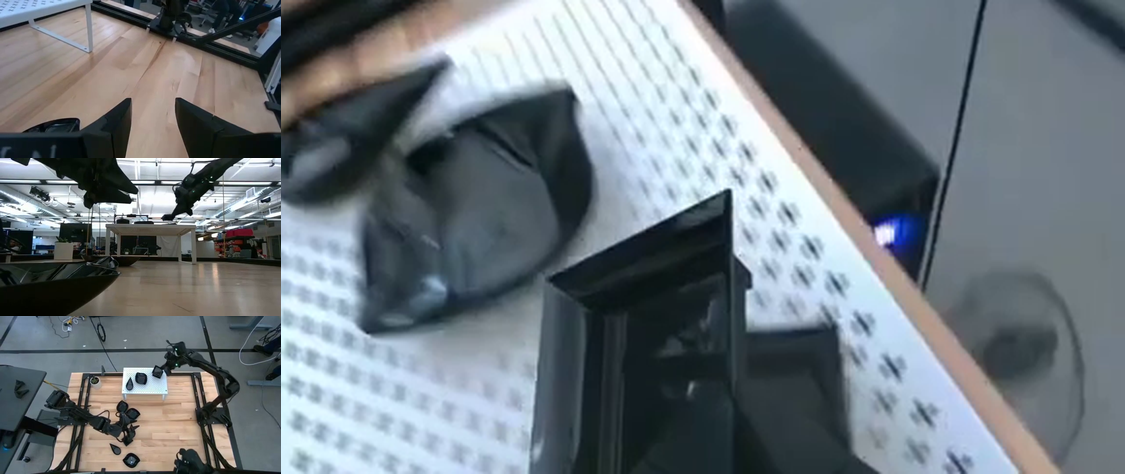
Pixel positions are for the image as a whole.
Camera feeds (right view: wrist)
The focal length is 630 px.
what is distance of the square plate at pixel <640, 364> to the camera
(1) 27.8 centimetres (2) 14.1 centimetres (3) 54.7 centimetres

(2) 14.1 centimetres

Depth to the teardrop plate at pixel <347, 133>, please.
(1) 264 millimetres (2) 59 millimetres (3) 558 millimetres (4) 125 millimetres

(1) 264 millimetres

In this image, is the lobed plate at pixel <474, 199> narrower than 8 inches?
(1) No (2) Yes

(2) Yes

